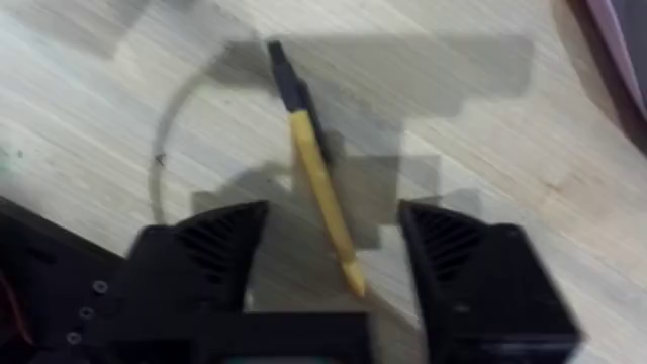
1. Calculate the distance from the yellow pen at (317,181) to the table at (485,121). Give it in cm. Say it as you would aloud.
nine centimetres
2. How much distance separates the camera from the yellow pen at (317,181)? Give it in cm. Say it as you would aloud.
twenty centimetres
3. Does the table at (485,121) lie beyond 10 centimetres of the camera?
yes
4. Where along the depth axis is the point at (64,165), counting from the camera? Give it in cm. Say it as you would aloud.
twenty centimetres
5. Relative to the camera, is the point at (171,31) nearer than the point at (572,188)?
yes
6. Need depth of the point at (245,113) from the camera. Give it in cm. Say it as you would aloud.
nineteen centimetres
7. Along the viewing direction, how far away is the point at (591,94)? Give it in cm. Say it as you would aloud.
nineteen centimetres
